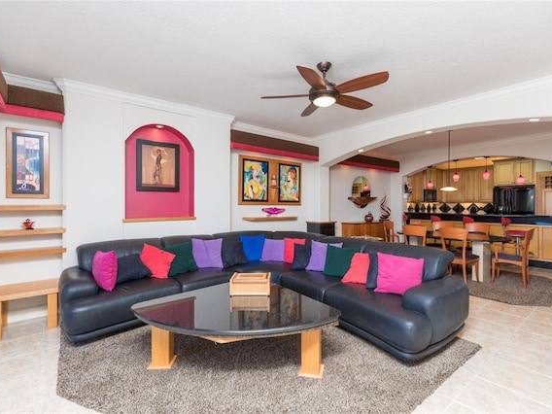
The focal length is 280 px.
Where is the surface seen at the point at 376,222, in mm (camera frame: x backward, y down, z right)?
(-7473, 398, 2672)

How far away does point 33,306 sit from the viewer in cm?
333

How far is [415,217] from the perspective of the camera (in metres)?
7.30

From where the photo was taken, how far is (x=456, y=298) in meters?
2.48

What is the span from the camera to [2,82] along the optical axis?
2774 millimetres

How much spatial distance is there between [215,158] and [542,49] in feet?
13.0

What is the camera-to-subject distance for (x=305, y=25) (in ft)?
7.24

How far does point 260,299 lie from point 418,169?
659 cm

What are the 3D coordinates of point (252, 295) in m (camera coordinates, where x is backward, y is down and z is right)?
(-2.56, 0.80, -0.21)

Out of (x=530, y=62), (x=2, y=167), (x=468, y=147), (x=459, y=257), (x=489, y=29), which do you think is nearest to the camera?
(x=489, y=29)

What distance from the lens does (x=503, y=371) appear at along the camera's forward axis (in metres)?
2.19

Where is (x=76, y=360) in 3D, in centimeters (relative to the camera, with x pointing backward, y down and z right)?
(-238, 126, -165)

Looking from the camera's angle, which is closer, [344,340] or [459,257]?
[344,340]

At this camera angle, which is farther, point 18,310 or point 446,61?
point 18,310

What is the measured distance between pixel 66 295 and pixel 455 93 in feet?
15.8

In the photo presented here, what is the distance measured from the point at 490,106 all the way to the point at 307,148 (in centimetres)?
299

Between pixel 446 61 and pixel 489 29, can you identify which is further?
pixel 446 61

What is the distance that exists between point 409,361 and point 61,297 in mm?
3089

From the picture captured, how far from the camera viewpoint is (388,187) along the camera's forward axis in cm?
788

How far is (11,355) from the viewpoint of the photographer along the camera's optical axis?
2.49m

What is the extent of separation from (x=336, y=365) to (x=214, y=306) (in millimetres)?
1093

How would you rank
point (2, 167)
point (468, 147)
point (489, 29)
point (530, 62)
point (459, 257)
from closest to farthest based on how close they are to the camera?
point (489, 29), point (530, 62), point (2, 167), point (459, 257), point (468, 147)

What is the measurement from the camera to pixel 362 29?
2244 millimetres
